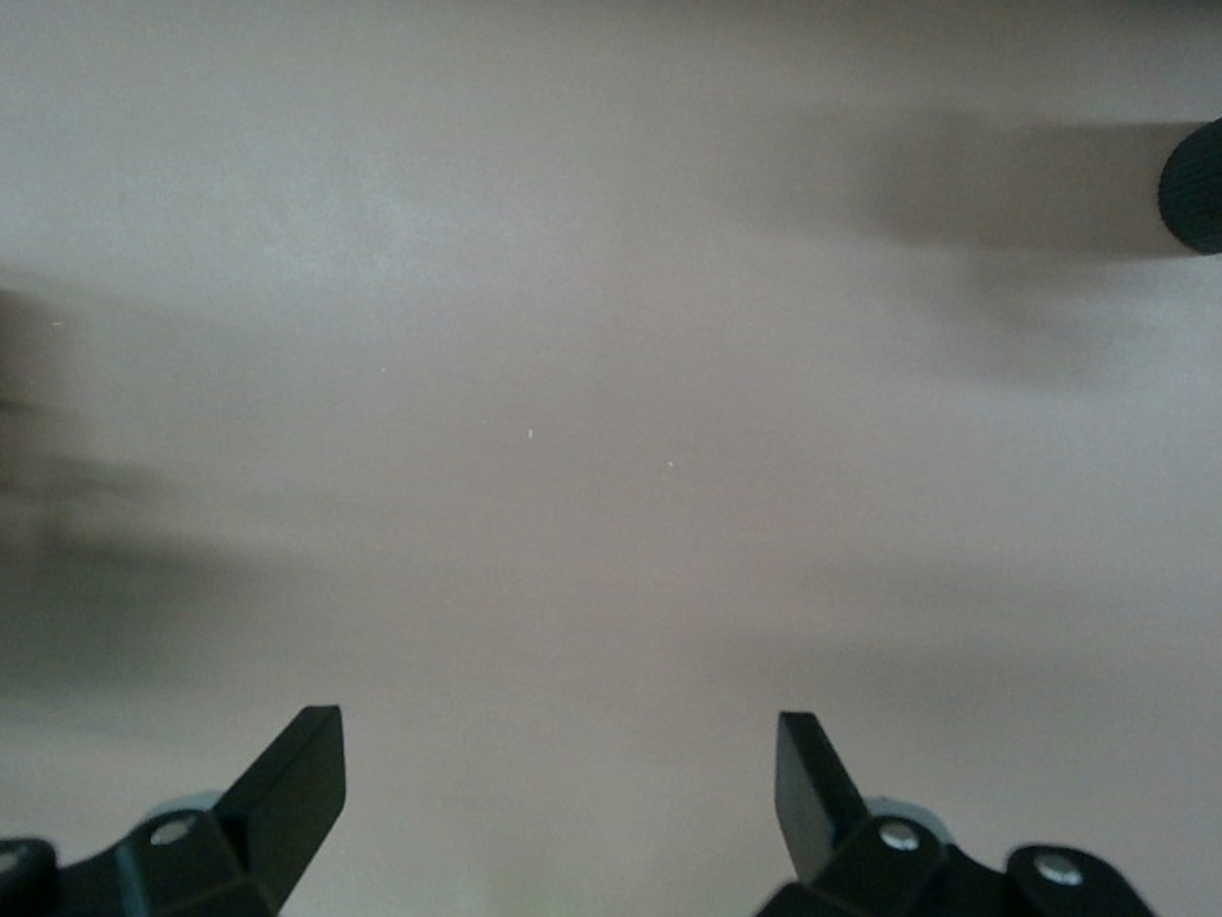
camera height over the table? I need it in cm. It's 59.4 cm up.
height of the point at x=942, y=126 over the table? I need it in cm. Its height is 0.0 cm.
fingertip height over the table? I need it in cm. The tips are 44.2 cm up.
